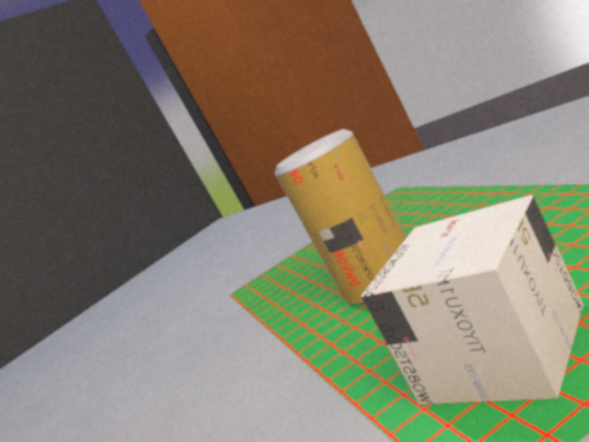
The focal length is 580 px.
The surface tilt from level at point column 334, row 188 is 90°.
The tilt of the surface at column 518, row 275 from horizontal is 90°.
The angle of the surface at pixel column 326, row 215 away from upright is 0°.
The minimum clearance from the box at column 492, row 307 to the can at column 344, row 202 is 8.9 centimeters.
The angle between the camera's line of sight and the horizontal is 11°.
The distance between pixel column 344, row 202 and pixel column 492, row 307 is 18.3 centimeters.
